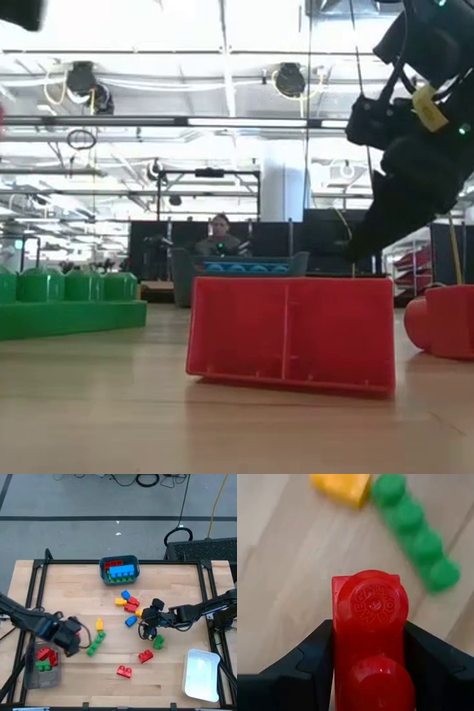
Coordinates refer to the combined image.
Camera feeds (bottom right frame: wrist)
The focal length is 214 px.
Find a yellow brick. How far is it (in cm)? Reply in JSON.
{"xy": [342, 487], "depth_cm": 20.0}
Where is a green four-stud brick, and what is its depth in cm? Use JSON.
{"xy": [415, 530], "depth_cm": 19.7}
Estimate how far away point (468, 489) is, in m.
0.222
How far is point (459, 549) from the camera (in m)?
0.226
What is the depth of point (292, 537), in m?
0.237
